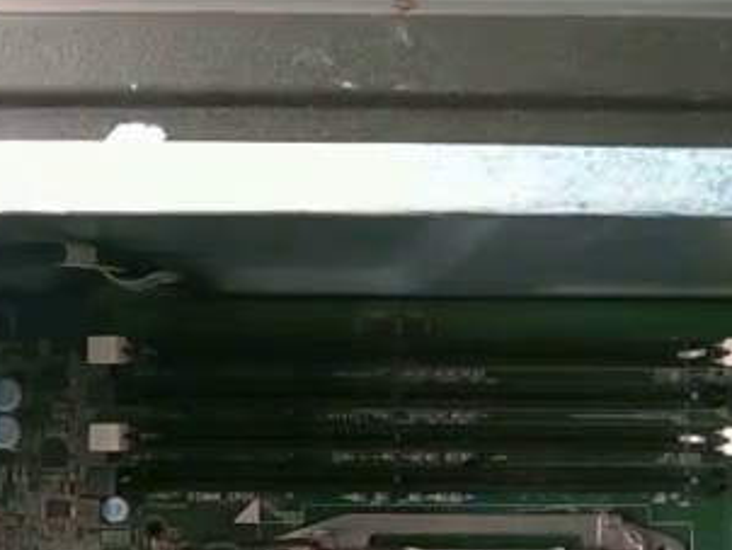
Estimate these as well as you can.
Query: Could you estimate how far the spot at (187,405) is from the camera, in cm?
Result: 23.2 centimeters
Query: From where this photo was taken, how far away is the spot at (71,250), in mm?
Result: 191 millimeters
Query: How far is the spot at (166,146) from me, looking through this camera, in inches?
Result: 3.6 inches
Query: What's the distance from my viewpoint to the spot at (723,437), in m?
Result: 0.225 meters
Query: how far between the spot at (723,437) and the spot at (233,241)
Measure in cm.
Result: 12.1 centimeters
